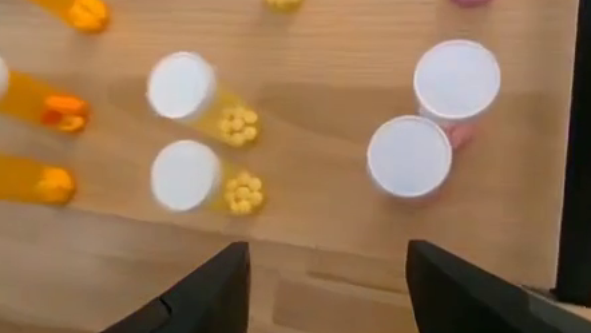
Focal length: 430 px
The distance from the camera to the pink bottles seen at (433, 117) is 14.1 centimetres.
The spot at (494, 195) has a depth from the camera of 18.7 centimetres.
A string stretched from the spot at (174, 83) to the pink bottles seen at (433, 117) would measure 9.7 centimetres.
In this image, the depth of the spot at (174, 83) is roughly 16.8 centimetres.
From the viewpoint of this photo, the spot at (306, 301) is 34.7 centimetres away.
